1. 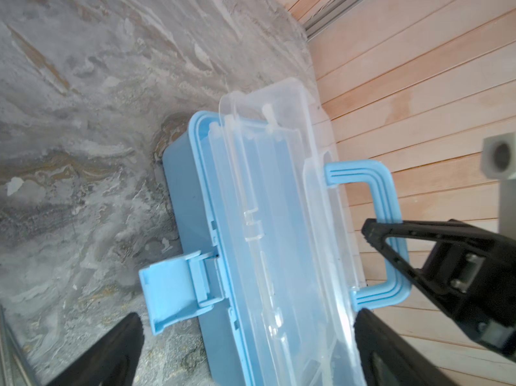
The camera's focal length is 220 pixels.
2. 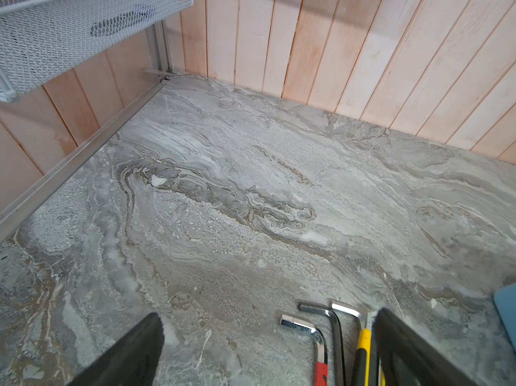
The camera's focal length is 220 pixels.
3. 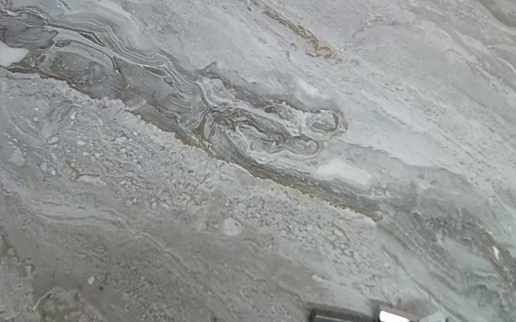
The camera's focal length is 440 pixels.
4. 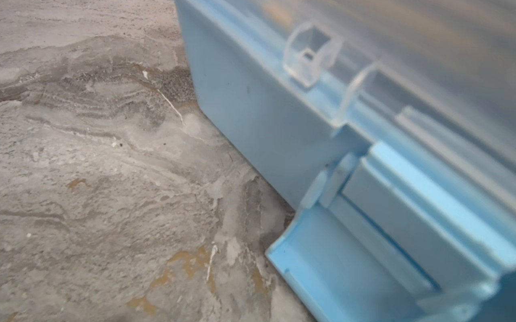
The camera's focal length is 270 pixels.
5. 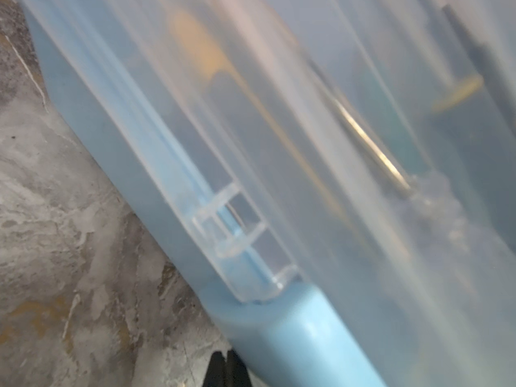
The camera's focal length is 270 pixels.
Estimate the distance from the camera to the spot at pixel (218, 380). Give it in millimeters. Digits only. 74
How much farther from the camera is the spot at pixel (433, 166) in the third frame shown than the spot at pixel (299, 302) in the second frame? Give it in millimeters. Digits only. 67
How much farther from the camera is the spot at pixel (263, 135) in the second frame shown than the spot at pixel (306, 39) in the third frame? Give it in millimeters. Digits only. 72
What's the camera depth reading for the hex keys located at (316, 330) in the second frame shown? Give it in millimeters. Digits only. 217
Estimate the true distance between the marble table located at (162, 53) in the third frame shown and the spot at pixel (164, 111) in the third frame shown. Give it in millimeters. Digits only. 47
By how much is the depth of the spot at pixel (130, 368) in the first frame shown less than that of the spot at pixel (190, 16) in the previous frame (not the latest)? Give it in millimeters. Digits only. 31
